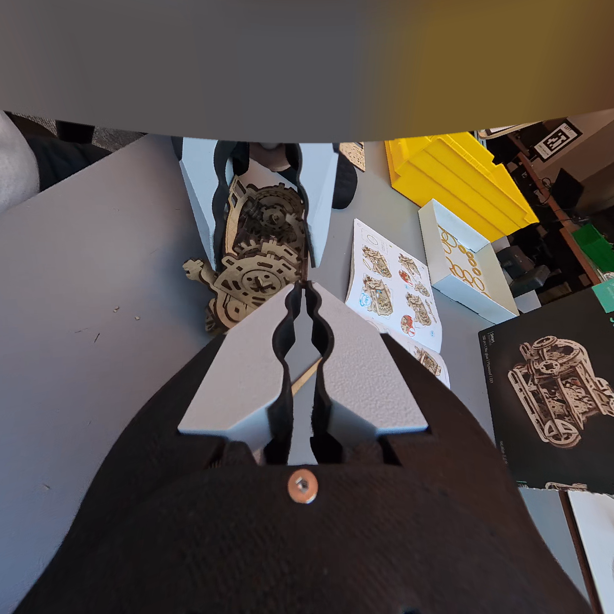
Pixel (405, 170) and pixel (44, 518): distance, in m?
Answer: 0.539 metres
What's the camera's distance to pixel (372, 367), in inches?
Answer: 3.2 inches
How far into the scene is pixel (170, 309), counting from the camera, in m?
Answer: 0.178 metres
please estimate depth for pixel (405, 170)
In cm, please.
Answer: 43.8 centimetres
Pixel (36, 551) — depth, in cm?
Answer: 10.7 centimetres
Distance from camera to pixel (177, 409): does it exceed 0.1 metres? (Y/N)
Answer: N
